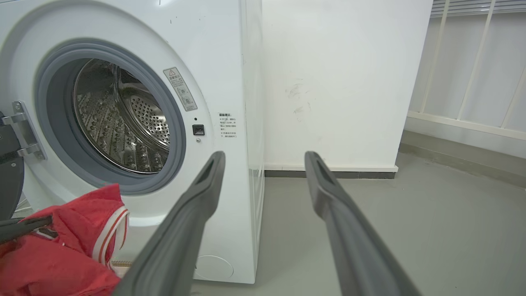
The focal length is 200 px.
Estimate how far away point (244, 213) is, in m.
0.467
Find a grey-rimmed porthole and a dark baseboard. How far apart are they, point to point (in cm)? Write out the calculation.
Grey-rimmed porthole: pixel (110, 120), depth ≈ 75.1 cm
Dark baseboard: pixel (273, 174), depth ≈ 113.4 cm
Offset in the image plane ≈ 68.1 cm
Depth offset = 113.4 - 75.1 = 38.3 cm
Distance = √(offset in the image plane² + depth offset²) = √(68.1² + 38.3²) = 78.1 cm
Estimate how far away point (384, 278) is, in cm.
5.4
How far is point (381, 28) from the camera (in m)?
0.825
